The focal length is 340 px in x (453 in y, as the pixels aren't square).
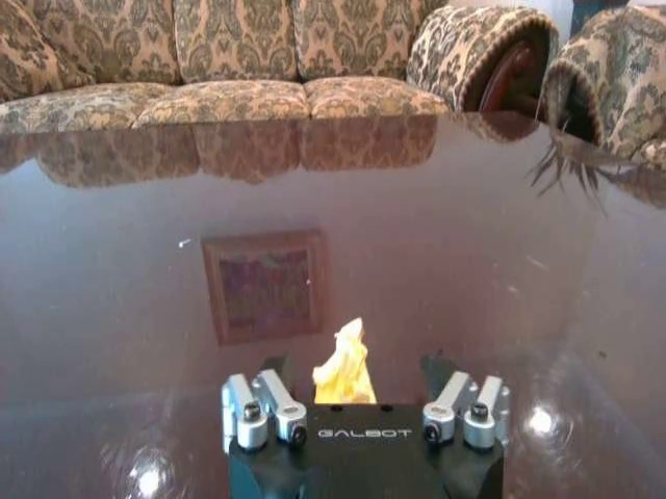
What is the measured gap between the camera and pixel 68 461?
0.20 meters

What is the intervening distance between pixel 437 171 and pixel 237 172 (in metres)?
0.32

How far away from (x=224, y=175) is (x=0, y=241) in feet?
0.89

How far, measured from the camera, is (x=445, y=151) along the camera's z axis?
2.039 ft

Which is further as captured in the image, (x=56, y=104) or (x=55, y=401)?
(x=56, y=104)

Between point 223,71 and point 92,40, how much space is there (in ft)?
1.79

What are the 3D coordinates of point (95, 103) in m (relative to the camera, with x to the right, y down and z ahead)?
(-0.798, -0.377, 1.113)

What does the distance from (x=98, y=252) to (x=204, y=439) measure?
0.26 meters

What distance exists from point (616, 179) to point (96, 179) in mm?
817

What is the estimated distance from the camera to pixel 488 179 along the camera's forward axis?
51.9 centimetres

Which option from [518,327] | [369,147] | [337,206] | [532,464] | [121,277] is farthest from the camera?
[369,147]

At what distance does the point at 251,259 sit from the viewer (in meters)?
0.36

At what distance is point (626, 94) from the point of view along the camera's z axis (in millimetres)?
933

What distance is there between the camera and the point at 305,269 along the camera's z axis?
341 millimetres

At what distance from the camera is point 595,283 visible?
0.32m

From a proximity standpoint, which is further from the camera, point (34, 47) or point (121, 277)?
point (34, 47)

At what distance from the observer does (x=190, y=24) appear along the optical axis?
1504mm

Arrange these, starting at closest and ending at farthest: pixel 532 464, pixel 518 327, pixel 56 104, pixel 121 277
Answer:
pixel 532 464, pixel 518 327, pixel 121 277, pixel 56 104

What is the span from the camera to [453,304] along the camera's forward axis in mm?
298

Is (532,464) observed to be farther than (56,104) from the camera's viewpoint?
No

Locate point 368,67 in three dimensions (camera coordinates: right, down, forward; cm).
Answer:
(15.8, -67.7, 161.9)

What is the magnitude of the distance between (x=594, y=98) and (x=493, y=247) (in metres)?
0.91

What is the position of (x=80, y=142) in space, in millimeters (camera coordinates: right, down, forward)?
(-523, -172, 688)
